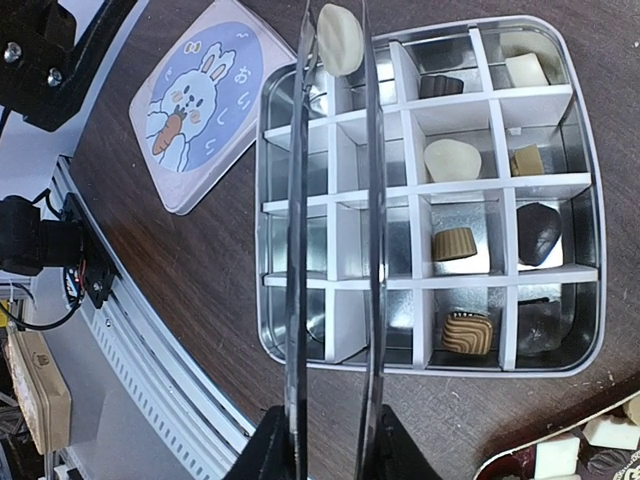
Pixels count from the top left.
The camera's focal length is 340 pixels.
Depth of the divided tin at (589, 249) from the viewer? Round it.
The camera is 14 cm from the divided tin at (589, 249).
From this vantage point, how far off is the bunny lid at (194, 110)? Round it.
About 30 cm.
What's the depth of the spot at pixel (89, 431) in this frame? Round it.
Maybe 39 cm.
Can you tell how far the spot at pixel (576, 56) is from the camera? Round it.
Roughly 16 cm from the viewpoint.
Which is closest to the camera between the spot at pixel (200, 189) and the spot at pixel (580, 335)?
The nearer one is the spot at pixel (580, 335).
